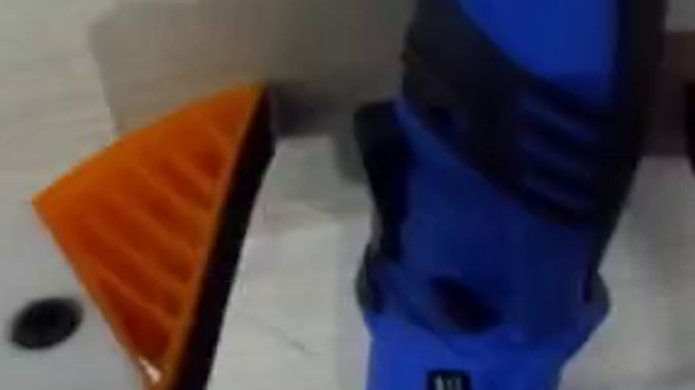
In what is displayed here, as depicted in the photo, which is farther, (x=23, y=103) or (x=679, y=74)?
(x=23, y=103)

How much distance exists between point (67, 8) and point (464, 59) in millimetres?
83

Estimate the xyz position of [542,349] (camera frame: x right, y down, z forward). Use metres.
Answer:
(0.044, 0.035, 0.201)

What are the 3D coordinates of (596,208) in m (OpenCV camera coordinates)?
(0.053, 0.003, 0.185)

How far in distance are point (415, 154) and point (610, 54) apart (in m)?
0.045

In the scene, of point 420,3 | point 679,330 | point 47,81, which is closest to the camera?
point 420,3

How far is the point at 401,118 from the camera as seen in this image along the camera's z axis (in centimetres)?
18.6

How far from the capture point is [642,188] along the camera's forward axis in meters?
0.208

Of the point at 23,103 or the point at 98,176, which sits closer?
the point at 98,176

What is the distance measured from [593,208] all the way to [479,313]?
36mm

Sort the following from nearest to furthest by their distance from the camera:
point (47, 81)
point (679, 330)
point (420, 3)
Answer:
1. point (420, 3)
2. point (47, 81)
3. point (679, 330)

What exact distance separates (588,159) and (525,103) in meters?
0.019

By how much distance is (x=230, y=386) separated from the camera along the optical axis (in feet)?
0.882

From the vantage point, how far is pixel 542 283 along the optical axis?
0.193 metres

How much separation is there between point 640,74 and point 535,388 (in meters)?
0.078

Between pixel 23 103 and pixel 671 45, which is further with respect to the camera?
pixel 23 103

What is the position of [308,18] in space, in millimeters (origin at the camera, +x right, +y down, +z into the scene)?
(-8, -37, 186)

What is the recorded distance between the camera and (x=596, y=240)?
192mm

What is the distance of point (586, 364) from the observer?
0.252m

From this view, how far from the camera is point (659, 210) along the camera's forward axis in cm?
21.2

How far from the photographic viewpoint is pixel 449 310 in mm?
201

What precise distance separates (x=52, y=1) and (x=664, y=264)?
0.156m

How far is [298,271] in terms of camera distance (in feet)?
0.774
